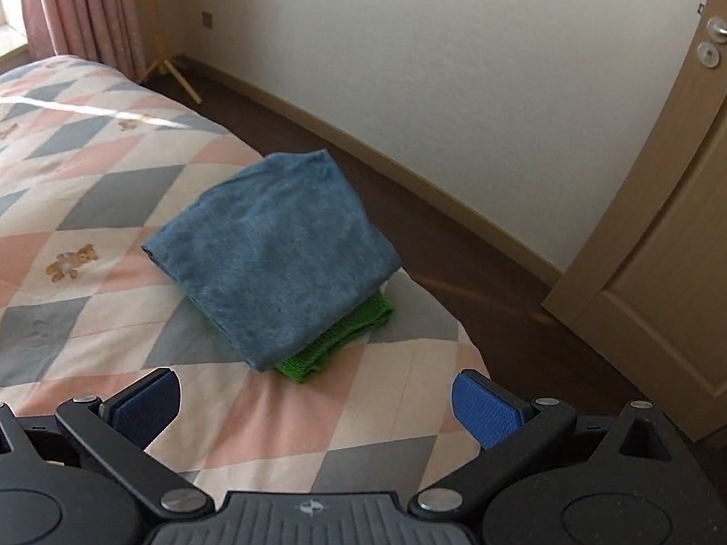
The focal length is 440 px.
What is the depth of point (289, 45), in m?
1.512
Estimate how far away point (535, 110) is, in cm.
99.3
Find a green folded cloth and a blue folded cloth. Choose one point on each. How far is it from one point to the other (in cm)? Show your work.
Green folded cloth: pixel (352, 332), depth ≈ 49.8 cm
Blue folded cloth: pixel (277, 254), depth ≈ 47.2 cm
Offset across the image ≈ 12.0 cm
Depth offset = 49.8 − 47.2 = 2.6 cm
Total distance = √(offset across the image² + depth offset²) = √(12.0² + 2.6²) = 12.3 cm
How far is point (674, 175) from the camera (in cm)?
68.6
